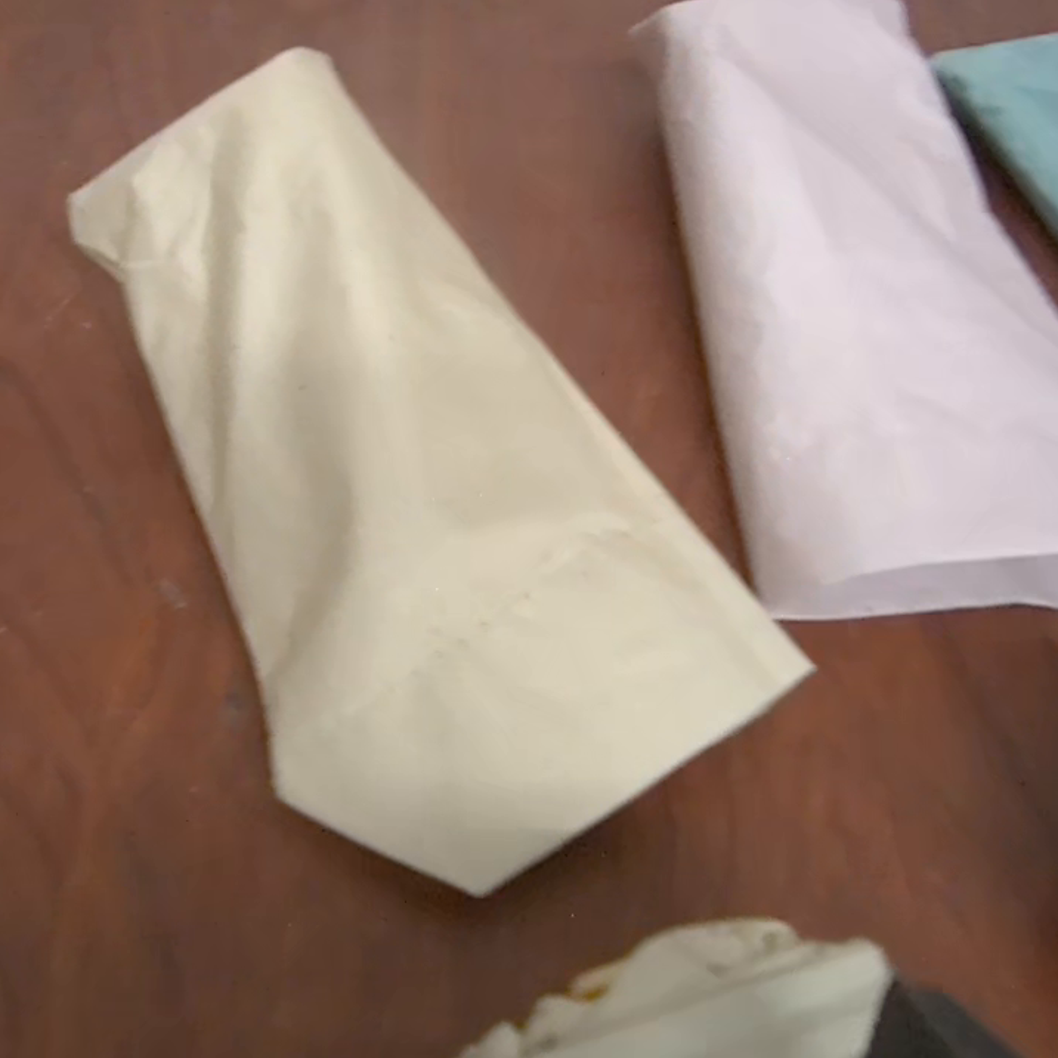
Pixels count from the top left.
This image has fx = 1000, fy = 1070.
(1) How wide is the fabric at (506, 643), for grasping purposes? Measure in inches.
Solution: Maybe 3 in.
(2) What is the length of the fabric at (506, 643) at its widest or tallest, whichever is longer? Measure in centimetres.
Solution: I'd put the fabric at (506, 643) at 16 cm.
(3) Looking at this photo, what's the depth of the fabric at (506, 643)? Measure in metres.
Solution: Roughly 0.16 m from the viewpoint.
